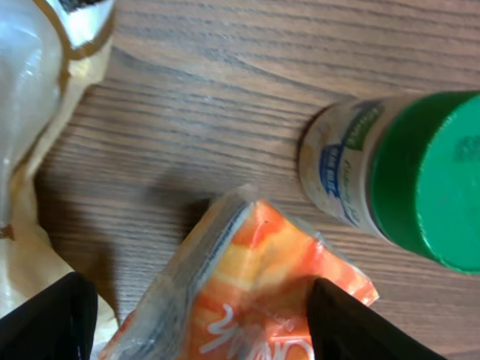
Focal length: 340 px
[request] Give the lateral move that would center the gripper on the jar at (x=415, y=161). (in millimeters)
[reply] 73 right
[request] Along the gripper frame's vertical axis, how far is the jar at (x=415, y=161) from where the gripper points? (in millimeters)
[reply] 26 up
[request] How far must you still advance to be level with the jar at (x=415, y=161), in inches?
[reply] 1.3
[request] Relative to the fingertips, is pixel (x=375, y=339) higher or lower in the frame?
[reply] lower
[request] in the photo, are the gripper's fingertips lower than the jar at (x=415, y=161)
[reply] yes
